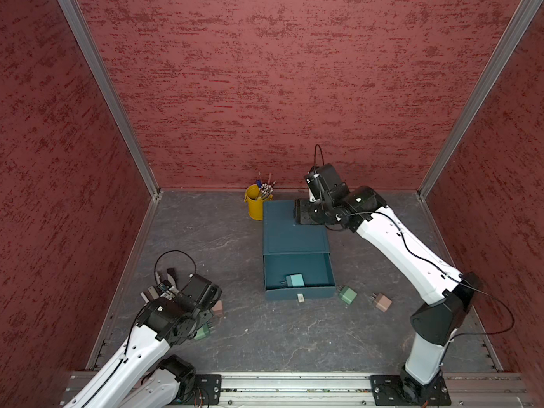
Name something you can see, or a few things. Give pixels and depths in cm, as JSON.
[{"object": "pens in bucket", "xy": [266, 189], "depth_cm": 100.4}]
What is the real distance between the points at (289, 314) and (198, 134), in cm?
72.2
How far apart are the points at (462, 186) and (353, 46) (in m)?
0.632
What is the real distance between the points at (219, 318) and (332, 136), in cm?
75.3
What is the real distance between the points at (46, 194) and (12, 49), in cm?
31.1
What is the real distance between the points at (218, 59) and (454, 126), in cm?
84.8
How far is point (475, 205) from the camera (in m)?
0.956
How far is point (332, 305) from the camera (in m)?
0.911
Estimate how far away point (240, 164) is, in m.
1.165
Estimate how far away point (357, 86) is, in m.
0.909
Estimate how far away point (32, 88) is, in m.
0.645
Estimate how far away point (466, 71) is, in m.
0.882
